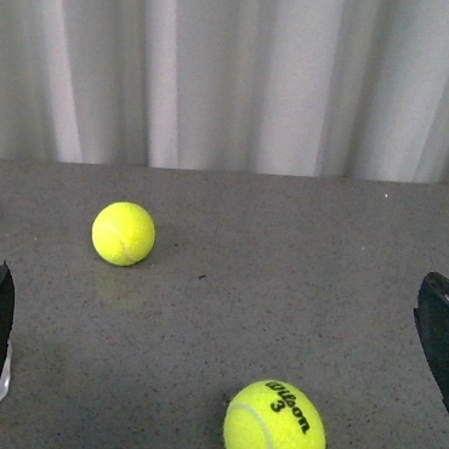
In my own camera frame, to point at the tennis ball near (271,422) I have to go down.
For the fingers to line up with the tennis ball near (271,422), the hand should shift 5.8 cm to the right.
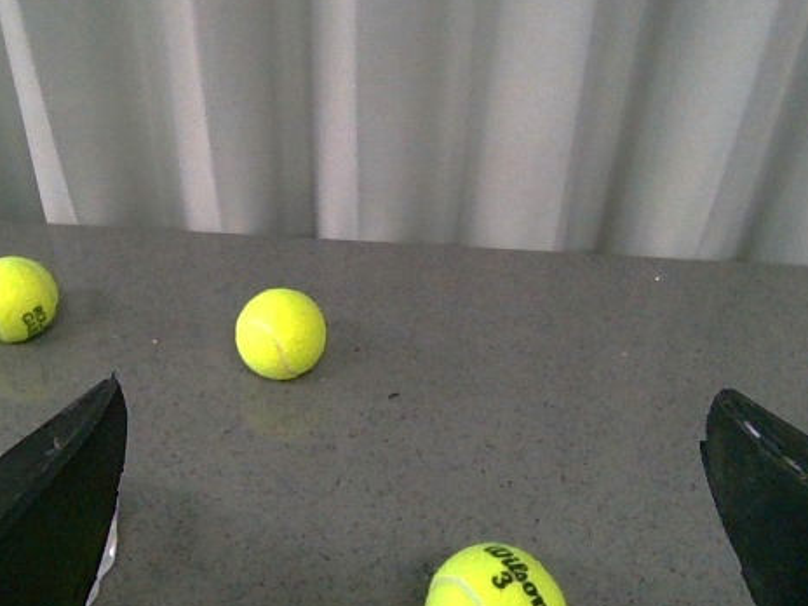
In my own camera frame, to point at the tennis ball near (495,605) I have to go down.
For the fingers to line up with the tennis ball near (495,605), the hand should shift 5.8 cm to the right.
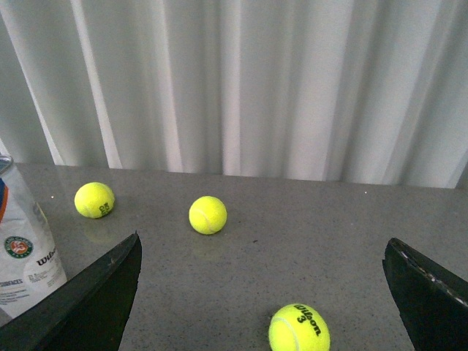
In my own camera frame, to point at the can near (31,270) I have to go down.
For the fingers to line up with the can near (31,270), the hand should shift 23.0 cm to the left.
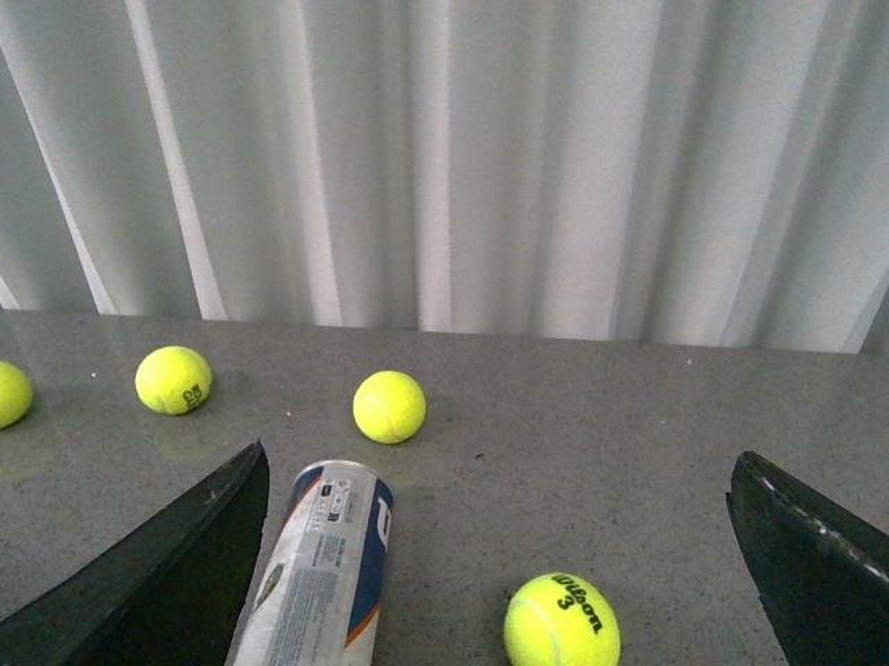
In my own camera frame, to point at the can near (316,607) I have to go down.
For the fingers to line up with the tennis ball near (560,623), the hand should shift 5.6 cm to the right.
